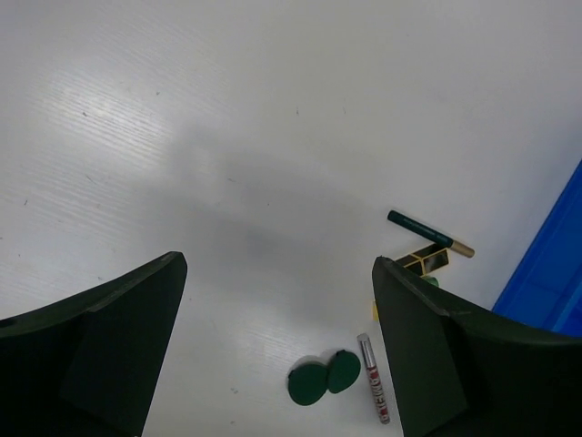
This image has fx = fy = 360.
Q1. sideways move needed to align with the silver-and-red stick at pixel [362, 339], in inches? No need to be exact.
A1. Right: 4 inches.

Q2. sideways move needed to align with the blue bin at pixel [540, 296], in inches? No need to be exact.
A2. Right: 12 inches.

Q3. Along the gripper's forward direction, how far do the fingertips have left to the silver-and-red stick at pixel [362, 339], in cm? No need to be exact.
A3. 8 centimeters.

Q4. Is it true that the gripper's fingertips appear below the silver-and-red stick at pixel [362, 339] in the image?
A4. No.

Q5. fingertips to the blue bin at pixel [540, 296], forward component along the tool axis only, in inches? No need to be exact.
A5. 5 inches.

